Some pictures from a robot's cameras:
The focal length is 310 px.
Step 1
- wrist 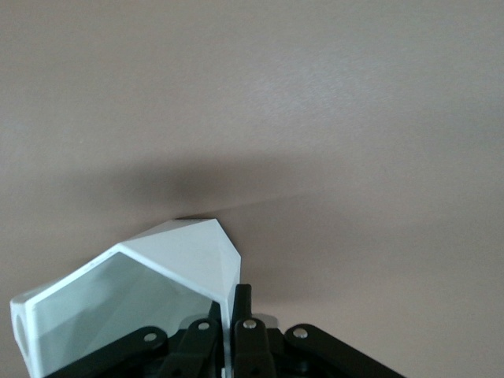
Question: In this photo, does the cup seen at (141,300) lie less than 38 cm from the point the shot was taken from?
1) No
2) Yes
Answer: 2)

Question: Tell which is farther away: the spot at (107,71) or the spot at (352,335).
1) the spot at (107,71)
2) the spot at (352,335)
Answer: 2)

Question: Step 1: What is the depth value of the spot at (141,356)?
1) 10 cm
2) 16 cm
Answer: 1)

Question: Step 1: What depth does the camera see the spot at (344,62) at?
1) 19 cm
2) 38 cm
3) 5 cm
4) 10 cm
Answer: 1)

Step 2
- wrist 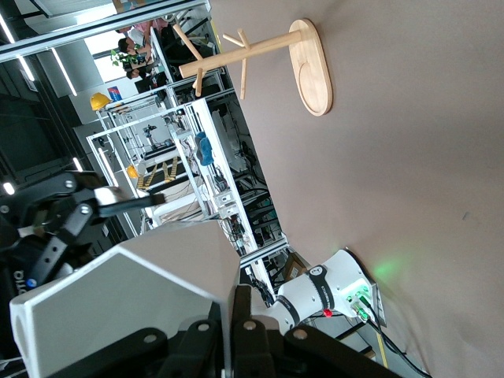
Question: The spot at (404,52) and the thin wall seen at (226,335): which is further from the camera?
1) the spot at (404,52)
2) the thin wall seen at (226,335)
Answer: 1)

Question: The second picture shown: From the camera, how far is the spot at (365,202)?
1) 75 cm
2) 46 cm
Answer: 1)

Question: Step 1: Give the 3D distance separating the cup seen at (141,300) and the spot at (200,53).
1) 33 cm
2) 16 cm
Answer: 2)

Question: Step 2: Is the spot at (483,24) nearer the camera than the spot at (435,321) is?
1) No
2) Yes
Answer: 2)

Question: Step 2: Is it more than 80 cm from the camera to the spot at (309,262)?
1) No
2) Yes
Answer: 2)

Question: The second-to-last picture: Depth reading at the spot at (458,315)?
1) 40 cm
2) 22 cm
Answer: 2)

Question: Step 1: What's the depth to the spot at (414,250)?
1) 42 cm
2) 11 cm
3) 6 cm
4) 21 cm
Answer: 4)

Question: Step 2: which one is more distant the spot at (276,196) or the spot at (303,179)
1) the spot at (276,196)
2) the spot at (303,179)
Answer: 1)

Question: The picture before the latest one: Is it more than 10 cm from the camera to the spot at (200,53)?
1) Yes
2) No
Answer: 1)

